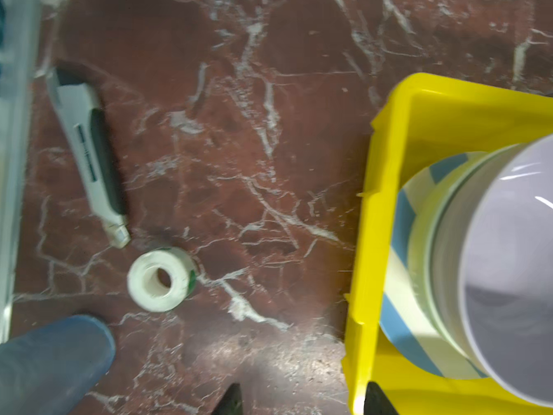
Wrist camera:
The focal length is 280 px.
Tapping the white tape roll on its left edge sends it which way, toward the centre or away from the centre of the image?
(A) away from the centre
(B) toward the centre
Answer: (B) toward the centre
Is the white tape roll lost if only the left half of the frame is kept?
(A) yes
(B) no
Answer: (B) no
